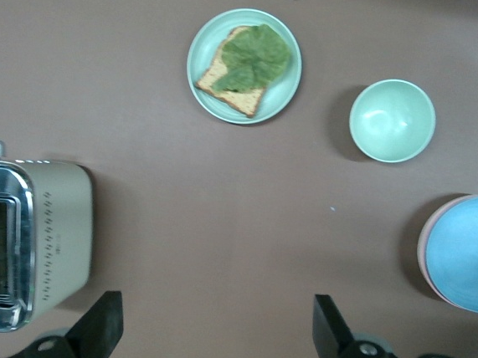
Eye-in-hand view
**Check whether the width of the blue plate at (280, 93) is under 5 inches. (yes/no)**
No.

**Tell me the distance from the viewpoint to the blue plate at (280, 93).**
22.8 inches from the camera.

